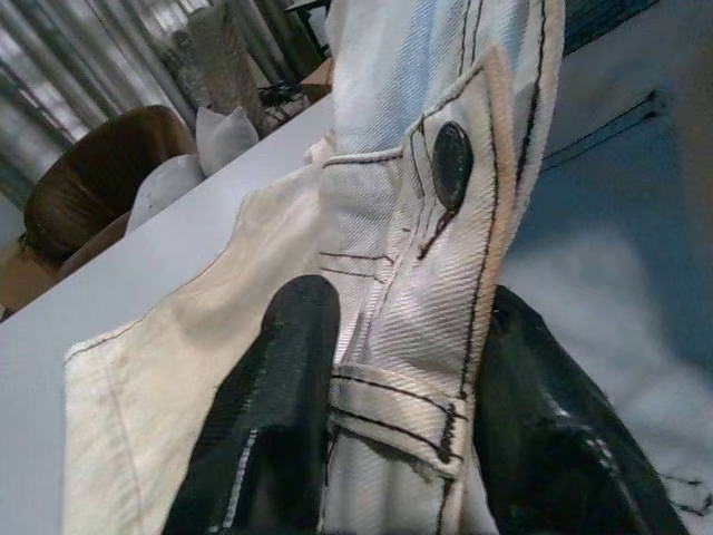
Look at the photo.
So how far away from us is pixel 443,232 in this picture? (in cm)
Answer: It's roughly 7.7 centimeters from the lens.
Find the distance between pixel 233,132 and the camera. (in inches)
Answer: About 44.3 inches.
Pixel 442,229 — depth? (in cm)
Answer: Depth: 7.8 centimeters.
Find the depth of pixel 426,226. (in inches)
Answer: Roughly 3.4 inches from the viewpoint.
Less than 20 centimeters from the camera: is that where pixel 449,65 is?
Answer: yes
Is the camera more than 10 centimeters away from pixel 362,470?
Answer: no
